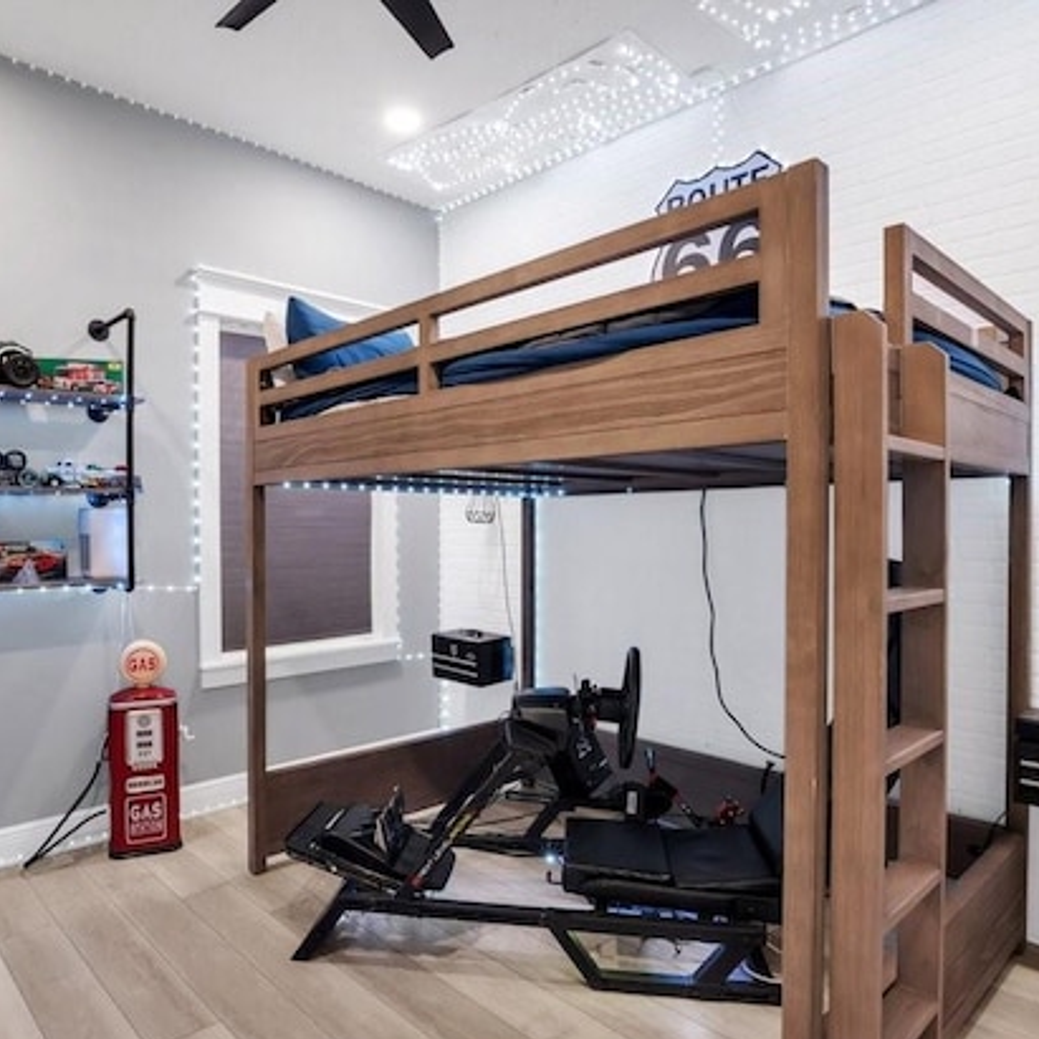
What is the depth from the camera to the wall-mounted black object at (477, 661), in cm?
345.0
